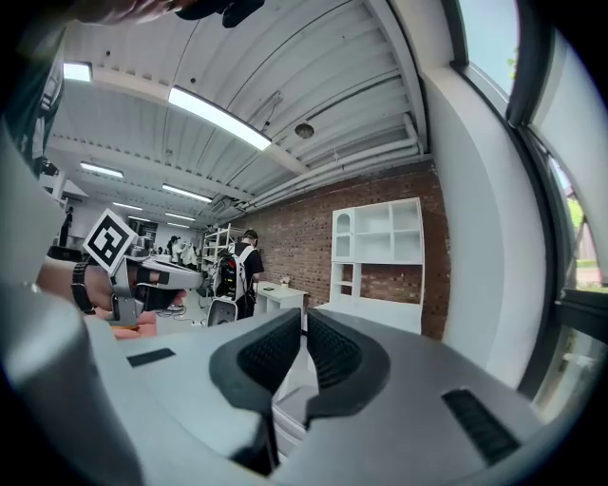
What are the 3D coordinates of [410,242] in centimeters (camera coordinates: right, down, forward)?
(113.5, 4.9, 133.4)

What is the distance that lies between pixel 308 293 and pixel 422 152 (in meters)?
2.461

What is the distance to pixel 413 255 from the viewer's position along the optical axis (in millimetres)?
1294

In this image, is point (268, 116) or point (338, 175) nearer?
point (268, 116)

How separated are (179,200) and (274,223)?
11.454ft

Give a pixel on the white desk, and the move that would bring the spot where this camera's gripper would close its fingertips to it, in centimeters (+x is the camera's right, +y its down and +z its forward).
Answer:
(381, 311), offset (77.5, 69.7, 114.5)

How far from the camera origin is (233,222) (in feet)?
15.530

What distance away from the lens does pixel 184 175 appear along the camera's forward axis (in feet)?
7.498

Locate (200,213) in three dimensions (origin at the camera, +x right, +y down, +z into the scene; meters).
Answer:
(-3.880, -0.925, 4.552)

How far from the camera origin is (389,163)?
155.0cm

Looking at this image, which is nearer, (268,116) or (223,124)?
(223,124)

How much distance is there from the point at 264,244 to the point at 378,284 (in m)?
2.487

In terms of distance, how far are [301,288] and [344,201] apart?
1.545 m

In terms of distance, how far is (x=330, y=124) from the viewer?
1.480m

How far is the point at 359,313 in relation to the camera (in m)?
1.235

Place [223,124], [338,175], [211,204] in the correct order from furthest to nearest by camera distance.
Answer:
[211,204], [338,175], [223,124]

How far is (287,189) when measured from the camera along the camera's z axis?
2.526 metres

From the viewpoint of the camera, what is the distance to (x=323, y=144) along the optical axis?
184.0 centimetres
